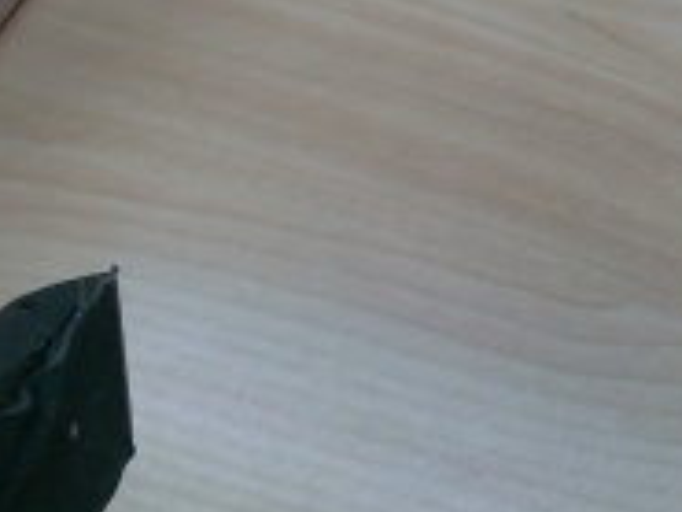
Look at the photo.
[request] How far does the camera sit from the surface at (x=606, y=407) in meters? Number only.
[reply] 0.189
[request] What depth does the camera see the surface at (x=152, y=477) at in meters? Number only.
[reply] 0.188
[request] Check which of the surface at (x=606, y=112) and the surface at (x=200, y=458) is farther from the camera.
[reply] surface at (x=606, y=112)
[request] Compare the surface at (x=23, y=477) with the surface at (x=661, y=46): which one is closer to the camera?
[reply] surface at (x=23, y=477)
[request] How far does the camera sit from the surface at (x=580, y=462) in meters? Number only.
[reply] 0.183
